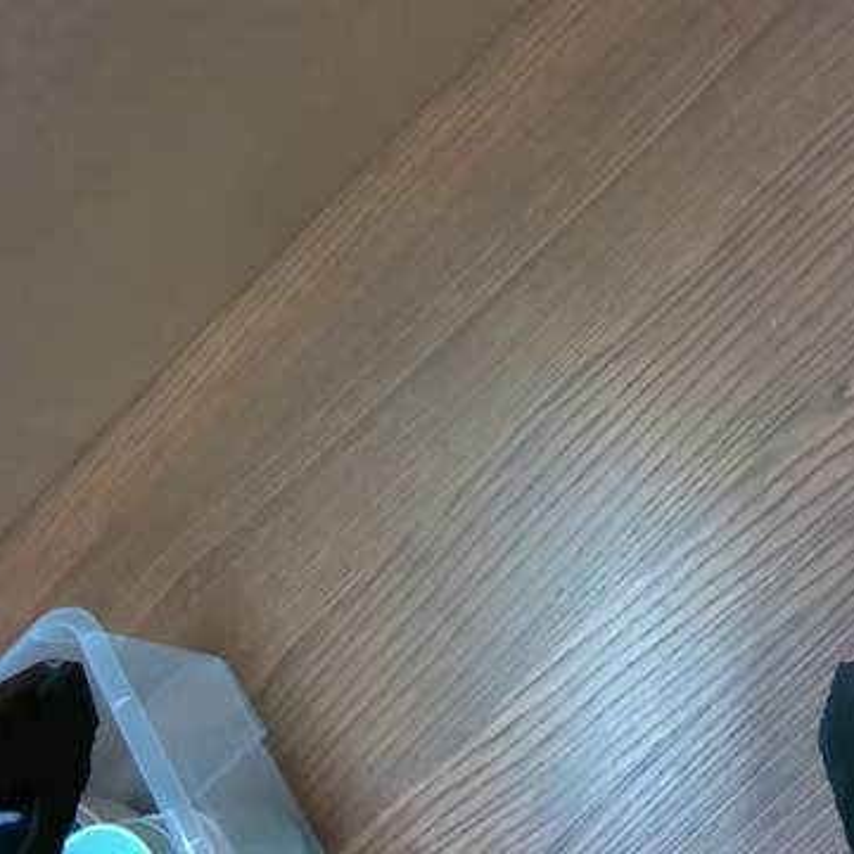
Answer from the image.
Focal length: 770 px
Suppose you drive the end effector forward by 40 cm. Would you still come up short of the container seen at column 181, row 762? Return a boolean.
false
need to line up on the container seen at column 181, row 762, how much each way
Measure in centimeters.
Slide 13.6 cm to the left and 24.6 cm down.
